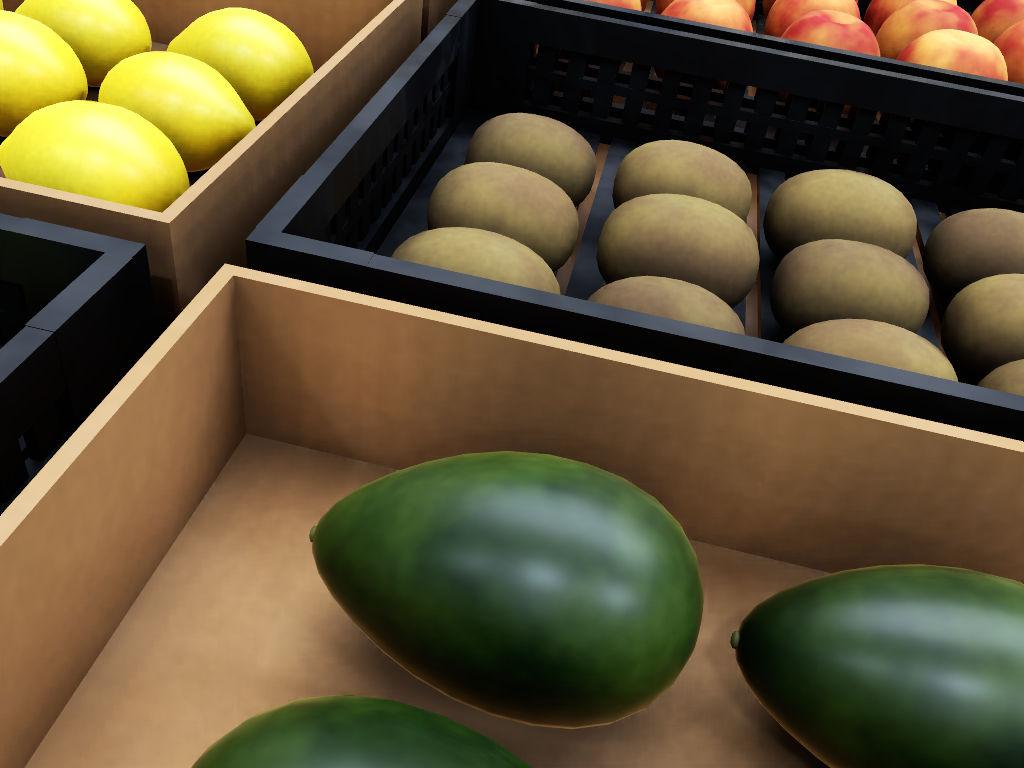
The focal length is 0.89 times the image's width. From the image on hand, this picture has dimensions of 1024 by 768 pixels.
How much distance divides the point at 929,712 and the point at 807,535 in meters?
0.092

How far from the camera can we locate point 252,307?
0.283 metres

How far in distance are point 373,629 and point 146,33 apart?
1.325ft

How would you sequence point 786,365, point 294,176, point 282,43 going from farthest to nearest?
point 282,43, point 294,176, point 786,365

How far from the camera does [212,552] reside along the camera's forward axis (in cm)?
27.7

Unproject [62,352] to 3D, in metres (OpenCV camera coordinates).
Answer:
(-0.123, -0.009, 0.252)

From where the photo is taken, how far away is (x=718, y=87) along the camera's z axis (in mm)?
583

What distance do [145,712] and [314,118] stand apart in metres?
0.260

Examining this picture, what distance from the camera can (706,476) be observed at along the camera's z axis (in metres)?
0.287

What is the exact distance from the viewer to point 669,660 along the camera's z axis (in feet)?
0.711

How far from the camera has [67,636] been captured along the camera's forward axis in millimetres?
228

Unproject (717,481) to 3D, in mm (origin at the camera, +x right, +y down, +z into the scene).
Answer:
(64, 30, 287)

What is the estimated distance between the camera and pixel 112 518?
237mm

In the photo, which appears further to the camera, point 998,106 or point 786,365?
point 998,106

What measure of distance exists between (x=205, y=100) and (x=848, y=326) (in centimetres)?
29.6

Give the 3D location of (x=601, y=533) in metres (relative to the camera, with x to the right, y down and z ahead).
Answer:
(0.021, 0.035, 0.213)

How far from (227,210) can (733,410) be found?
0.195m

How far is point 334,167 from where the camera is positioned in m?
0.338

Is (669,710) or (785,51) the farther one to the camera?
(785,51)

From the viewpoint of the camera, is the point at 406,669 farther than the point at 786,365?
No

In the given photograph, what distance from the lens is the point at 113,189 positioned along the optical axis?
359 mm

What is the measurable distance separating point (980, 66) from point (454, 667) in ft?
1.672

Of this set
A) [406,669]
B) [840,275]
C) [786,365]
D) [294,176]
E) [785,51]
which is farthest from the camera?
[785,51]
